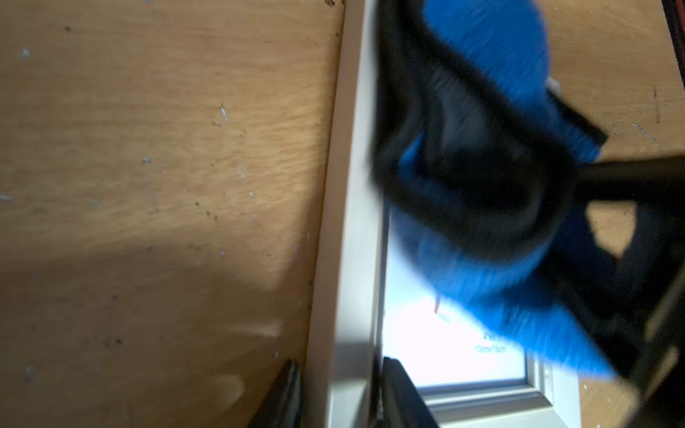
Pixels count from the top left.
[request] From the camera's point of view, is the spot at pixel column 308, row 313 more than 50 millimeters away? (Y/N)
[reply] Y
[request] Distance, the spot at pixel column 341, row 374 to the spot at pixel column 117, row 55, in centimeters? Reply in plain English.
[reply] The vector from the spot at pixel column 341, row 374 to the spot at pixel column 117, row 55 has a length of 11.5 centimeters.
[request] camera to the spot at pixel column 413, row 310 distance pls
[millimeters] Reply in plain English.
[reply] The spot at pixel column 413, row 310 appears at a camera distance of 113 millimeters.
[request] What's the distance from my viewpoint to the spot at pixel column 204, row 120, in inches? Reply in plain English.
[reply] Seen from the camera, the spot at pixel column 204, row 120 lies at a depth of 3.6 inches.
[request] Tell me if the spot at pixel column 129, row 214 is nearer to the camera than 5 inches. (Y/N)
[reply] Y
